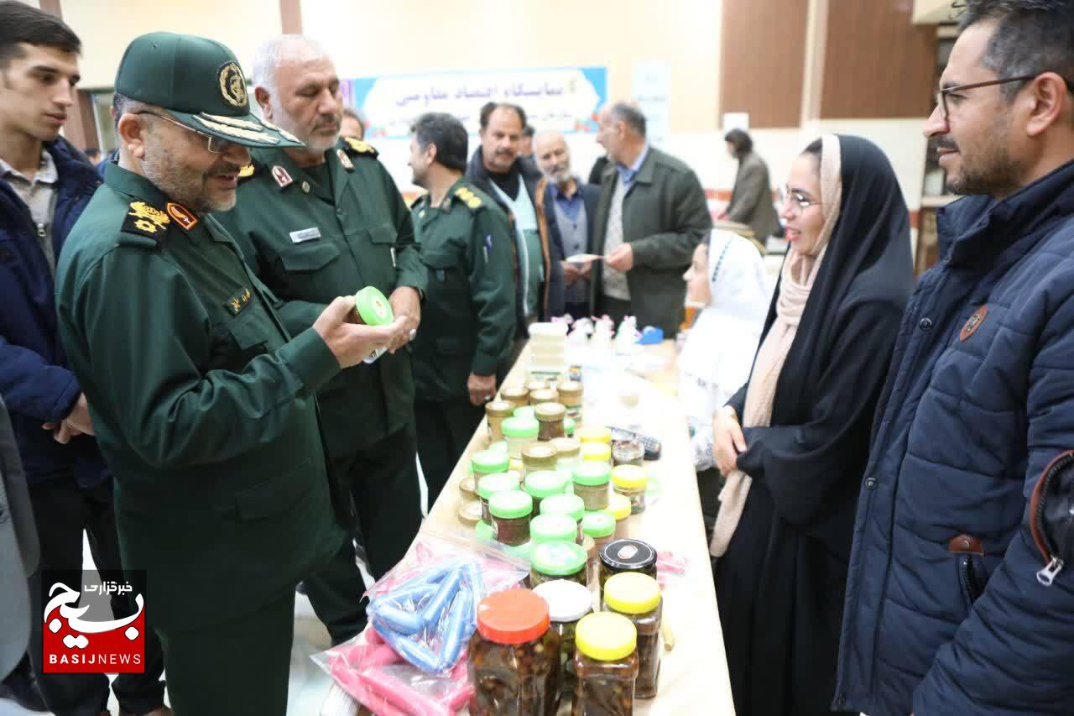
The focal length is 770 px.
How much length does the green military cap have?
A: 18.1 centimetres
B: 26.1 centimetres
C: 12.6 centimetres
B
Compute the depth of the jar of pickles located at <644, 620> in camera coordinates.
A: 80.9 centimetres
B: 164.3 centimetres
A
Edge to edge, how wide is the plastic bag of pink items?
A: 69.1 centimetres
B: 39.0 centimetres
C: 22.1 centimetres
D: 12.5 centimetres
C
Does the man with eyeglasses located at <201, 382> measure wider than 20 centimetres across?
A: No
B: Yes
B
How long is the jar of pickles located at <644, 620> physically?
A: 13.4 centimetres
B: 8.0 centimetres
A
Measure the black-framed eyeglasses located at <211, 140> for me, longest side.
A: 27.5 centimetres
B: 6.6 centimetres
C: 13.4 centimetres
C
